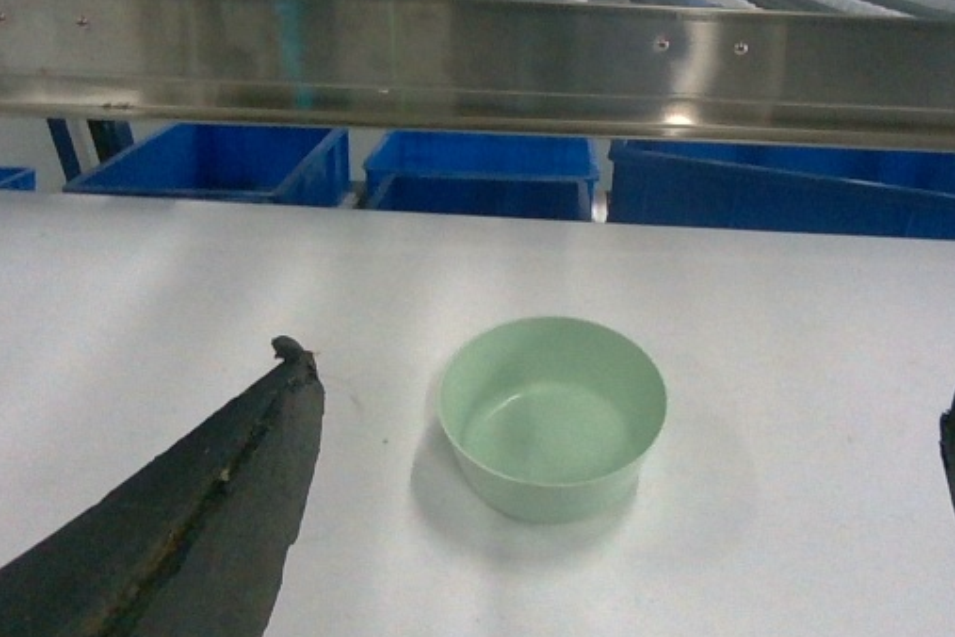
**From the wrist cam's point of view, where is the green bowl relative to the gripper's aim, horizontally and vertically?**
The in-plane displacement between the gripper axis and the green bowl amounts to 23 millimetres to the left and 252 millimetres down.

